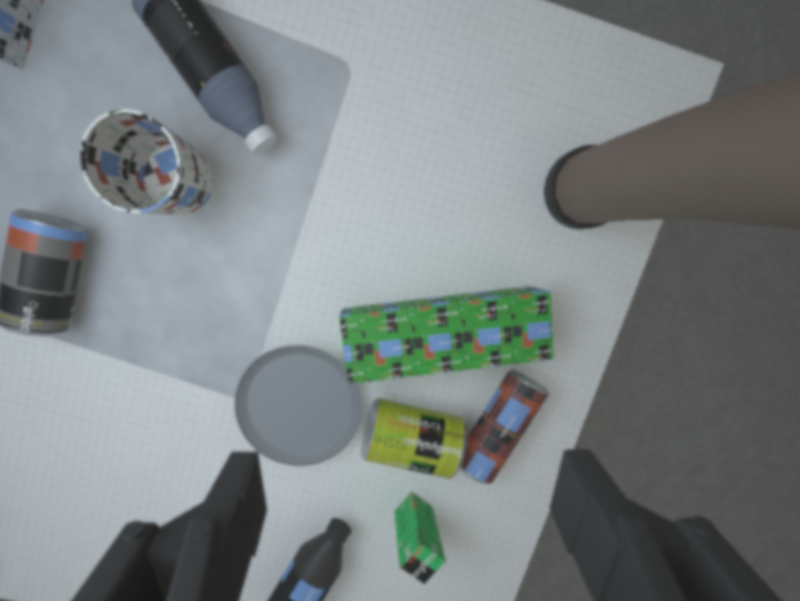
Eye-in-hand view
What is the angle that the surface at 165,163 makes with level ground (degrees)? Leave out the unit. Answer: 0
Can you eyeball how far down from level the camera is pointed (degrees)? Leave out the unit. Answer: 83
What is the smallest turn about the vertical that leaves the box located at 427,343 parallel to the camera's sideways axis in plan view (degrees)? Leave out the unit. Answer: 6
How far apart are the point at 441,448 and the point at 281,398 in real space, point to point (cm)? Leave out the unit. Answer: 20
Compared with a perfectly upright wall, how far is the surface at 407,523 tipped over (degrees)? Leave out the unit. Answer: 0
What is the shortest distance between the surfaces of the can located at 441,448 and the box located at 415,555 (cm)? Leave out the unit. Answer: 5
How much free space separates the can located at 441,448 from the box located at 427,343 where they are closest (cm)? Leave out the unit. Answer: 3
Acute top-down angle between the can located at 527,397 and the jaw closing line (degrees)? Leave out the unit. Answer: 61
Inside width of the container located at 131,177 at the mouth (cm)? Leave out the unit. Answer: 8
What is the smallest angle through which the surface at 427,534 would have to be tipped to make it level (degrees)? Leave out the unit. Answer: 90
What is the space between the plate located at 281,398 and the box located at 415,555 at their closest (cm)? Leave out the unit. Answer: 11
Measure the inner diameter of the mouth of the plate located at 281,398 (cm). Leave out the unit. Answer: 15
